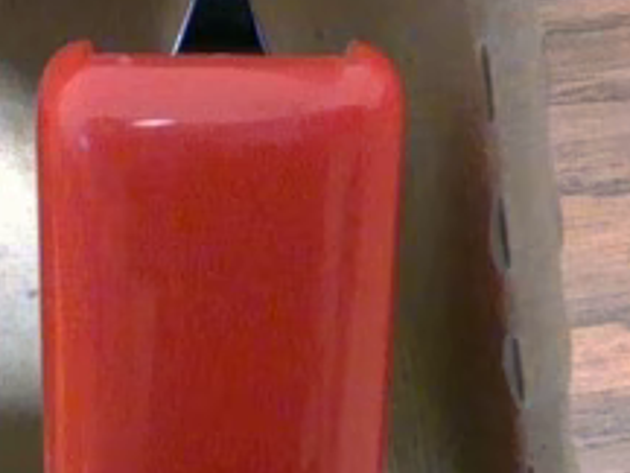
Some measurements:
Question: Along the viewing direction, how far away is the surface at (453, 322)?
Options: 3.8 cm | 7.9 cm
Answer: 7.9 cm

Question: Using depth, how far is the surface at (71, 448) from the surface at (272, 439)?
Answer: 1.3 cm

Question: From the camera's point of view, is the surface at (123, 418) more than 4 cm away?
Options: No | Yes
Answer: Yes

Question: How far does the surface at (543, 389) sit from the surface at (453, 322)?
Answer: 1.1 cm

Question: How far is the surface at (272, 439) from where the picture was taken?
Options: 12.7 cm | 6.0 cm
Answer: 6.0 cm

